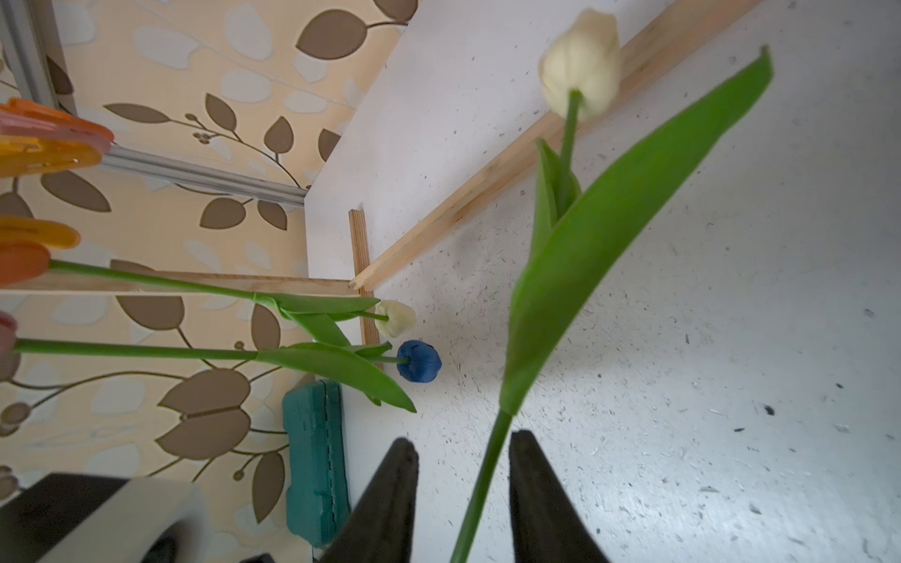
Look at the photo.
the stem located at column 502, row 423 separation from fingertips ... 0.7 inches.
